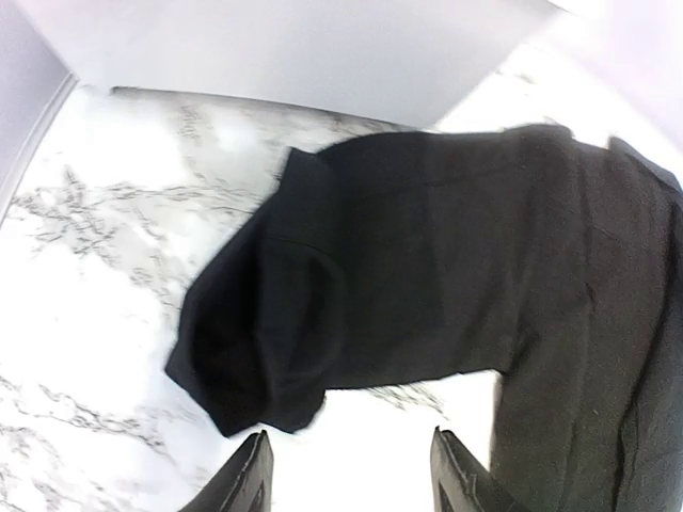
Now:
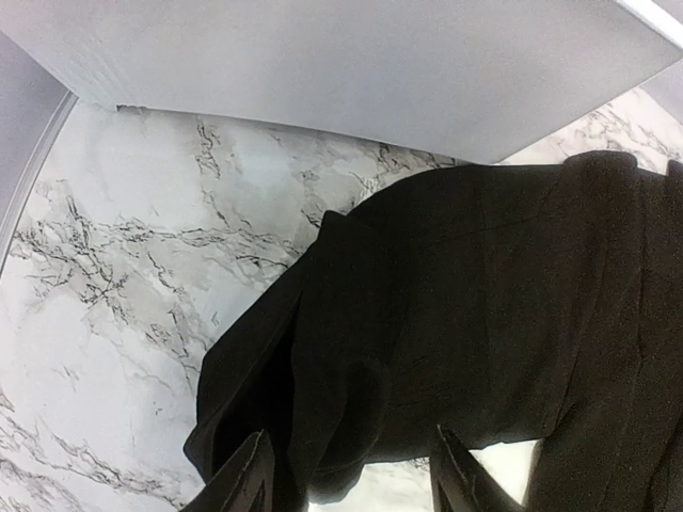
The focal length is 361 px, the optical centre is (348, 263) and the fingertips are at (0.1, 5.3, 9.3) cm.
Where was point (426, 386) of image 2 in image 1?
[382, 318]
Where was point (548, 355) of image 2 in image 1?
[497, 294]
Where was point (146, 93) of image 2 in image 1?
[140, 74]
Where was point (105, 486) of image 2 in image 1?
[84, 431]
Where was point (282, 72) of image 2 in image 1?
[252, 49]
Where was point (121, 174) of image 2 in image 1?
[113, 145]
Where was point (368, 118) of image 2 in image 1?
[325, 90]
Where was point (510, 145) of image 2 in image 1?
[442, 109]
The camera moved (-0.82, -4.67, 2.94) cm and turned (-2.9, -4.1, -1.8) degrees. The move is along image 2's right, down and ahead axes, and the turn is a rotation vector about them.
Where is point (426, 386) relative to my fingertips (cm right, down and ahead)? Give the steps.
In image 1: (382, 318)
Lens distortion: too large to triangulate
Estimated depth ~ 19.5 cm
Right of the camera ~ 4.5 cm
Down from the camera ~ 7.1 cm
Offset = (right, down, depth) - fingertips = (4.5, 7.1, 19.5) - (0.1, 5.3, 9.3) = (4.4, 1.8, 10.2) cm
Would closing now pinch that exact spot? no
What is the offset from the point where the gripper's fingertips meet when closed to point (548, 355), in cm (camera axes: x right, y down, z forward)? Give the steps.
In image 1: (497, 294)
Lens distortion: too large to triangulate
Estimated depth ~ 20.7 cm
Right of the camera ~ 13.1 cm
Down from the camera ~ 6.1 cm
Offset = (right, down, depth) - fingertips = (13.1, 6.1, 20.7) - (0.1, 5.3, 9.3) = (13.0, 0.8, 11.4) cm
Would closing now pinch that exact spot? no
